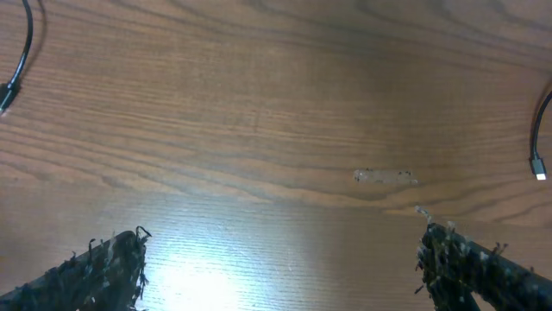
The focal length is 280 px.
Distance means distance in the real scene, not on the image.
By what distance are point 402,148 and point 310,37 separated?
180 mm

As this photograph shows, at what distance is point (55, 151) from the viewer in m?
0.34

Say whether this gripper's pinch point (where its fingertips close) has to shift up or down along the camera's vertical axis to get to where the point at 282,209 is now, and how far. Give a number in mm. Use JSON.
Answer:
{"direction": "down", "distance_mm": 34}

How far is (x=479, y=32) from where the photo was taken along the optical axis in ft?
1.16

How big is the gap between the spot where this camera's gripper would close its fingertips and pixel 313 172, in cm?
25.9

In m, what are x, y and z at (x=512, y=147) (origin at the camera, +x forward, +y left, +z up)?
(0.355, -0.307, 0.009)

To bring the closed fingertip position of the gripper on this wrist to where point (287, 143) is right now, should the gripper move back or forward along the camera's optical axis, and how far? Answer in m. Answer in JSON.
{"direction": "forward", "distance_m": 0.252}

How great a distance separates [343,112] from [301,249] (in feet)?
0.58

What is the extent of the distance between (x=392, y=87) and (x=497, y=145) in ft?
0.51

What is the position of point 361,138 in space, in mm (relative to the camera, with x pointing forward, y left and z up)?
(349, -110, 19)

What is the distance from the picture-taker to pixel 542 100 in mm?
355

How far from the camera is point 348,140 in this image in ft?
1.15

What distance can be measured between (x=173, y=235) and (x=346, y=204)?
8.55 inches

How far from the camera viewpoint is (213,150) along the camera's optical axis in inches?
13.55

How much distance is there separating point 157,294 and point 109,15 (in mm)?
346

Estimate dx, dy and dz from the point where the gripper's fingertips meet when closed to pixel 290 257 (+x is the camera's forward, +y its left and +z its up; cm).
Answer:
(25.4, -2.1, -9.3)

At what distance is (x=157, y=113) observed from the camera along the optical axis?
342 millimetres

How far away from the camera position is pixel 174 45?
34.1cm

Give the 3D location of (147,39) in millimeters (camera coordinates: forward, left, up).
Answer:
(340, 154, 140)

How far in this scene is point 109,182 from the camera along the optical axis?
0.34 metres

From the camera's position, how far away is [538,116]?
0.35 metres

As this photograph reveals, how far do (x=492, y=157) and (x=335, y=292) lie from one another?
26.5cm
